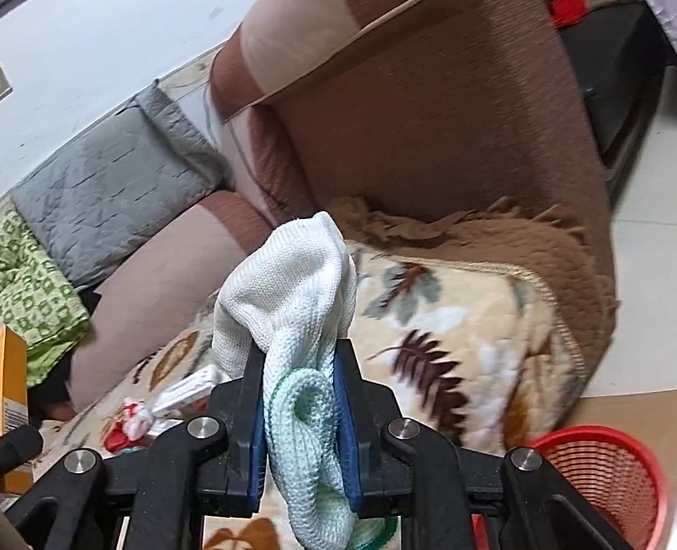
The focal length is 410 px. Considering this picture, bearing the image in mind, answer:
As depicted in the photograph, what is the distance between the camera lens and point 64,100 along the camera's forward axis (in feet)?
3.172

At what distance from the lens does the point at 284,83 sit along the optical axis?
76.8cm

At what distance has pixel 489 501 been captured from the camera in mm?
69

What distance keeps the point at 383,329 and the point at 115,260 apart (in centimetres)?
80.3

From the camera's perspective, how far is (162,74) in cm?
111.3

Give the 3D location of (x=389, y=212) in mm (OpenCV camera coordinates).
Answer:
(106, -128, 822)

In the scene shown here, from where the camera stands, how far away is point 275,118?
1008 millimetres

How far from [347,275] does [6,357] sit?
0.686ft

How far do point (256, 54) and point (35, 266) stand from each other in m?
0.774

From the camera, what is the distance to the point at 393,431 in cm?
8.0

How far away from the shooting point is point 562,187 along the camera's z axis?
0.494 meters

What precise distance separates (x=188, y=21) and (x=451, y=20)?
109.0 cm

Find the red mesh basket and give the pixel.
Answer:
(609, 480)

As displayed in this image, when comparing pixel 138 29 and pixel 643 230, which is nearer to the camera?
pixel 643 230

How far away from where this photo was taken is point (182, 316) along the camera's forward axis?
95.2 cm

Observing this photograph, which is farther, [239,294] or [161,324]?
[161,324]

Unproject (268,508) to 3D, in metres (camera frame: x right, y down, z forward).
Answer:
(-0.066, 0.246, 0.368)
